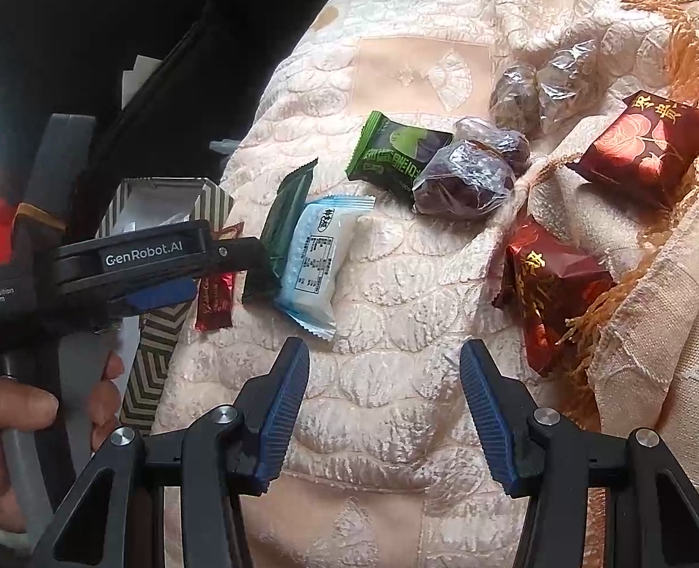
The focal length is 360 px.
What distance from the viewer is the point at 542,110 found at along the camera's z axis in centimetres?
20.9

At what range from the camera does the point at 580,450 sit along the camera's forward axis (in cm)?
6.0

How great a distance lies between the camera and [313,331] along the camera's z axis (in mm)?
198

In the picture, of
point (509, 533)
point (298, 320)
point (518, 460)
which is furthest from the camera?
point (298, 320)

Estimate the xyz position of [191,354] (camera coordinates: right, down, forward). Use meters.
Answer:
(-0.119, 0.053, 0.248)

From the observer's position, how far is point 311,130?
0.304 metres

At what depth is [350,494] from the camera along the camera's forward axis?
0.157m

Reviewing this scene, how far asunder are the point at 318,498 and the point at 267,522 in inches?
1.52

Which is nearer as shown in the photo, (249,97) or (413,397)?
(413,397)

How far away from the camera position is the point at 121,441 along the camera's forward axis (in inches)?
2.64

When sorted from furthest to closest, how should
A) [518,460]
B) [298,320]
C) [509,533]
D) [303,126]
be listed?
[303,126] → [298,320] → [509,533] → [518,460]

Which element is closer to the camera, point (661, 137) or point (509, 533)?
point (661, 137)

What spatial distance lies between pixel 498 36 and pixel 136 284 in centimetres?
37.8

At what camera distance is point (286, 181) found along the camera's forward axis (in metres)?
0.247

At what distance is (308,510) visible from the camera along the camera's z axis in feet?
0.530

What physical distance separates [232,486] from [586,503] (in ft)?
0.234

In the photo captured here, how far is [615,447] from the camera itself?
6.2 centimetres

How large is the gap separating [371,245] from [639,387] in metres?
0.163

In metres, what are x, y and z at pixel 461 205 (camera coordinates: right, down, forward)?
(0.058, -0.041, 0.175)

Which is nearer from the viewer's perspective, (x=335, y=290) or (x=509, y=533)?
(x=509, y=533)

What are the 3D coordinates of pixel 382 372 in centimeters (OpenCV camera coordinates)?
(1.6, 4.4, 17.6)

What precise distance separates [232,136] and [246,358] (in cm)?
50.4

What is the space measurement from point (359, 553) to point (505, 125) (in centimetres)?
30.1
